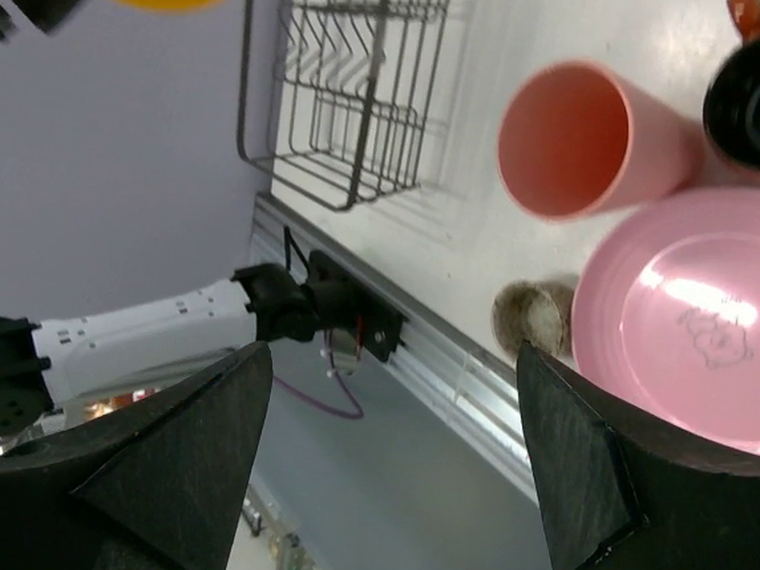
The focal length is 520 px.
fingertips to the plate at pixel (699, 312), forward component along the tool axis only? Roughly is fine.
The plate at pixel (699, 312) is 14 cm ahead.
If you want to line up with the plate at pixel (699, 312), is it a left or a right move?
Right!
